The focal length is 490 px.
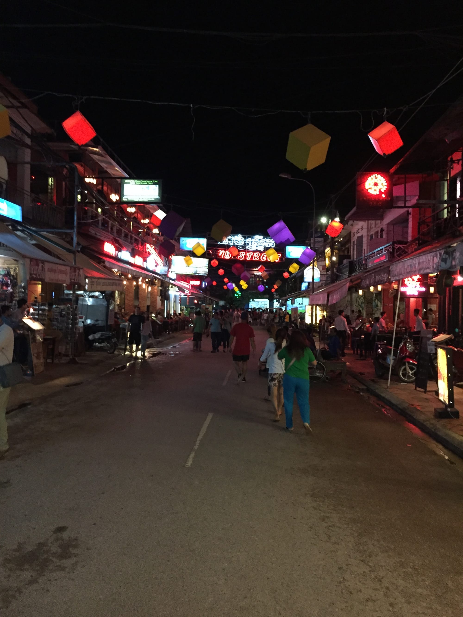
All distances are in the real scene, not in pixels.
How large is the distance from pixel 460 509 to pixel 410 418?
4597 millimetres

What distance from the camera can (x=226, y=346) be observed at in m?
25.4

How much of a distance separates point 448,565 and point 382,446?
3647 mm

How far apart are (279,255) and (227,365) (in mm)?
27533

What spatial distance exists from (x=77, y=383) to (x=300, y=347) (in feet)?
23.6

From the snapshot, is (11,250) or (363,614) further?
(11,250)

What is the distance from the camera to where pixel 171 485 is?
17.5ft

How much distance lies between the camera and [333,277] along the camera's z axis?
129 ft

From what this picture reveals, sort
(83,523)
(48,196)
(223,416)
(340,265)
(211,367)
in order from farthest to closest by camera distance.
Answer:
(340,265), (48,196), (211,367), (223,416), (83,523)

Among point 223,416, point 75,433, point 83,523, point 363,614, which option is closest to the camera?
point 363,614

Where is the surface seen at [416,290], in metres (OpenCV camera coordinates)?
(7.13, -0.70, 18.84)

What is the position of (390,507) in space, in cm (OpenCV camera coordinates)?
(160, 202, 495)

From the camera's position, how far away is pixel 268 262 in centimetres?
4491

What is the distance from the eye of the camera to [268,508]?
4797mm

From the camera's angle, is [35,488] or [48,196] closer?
[35,488]

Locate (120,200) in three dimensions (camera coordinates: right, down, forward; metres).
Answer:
(-4.41, -4.30, 19.45)

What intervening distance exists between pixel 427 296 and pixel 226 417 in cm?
1405

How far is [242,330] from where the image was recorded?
12273mm

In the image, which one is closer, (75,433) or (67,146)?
(75,433)

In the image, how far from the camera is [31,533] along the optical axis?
4.14 meters

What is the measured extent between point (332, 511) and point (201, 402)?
18.4 feet

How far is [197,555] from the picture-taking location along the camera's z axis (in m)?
3.80

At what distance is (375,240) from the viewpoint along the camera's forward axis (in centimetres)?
2916
